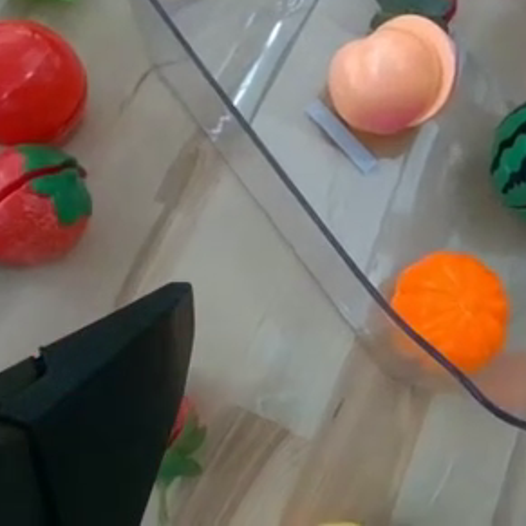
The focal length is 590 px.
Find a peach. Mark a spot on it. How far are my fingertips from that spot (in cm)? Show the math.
Where the fingertips would meet: at (377, 309), depth ≈ 11.0 cm
Peach: at (393, 75), depth ≈ 26.2 cm
Forward = object depth - fingertip depth = 26.2 - 11.0 = 15.2 cm
Right of the fingertips ≈ 2.1 cm
Down from the fingertips ≈ -7.8 cm
Distance = sqrt(forward^2 + right^2 + down^2) = sqrt(15.2^2 + 2.1^2 + (-7.8)^2) = 17.2 cm
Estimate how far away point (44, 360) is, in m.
0.073
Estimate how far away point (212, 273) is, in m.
0.263
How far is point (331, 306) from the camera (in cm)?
26.9
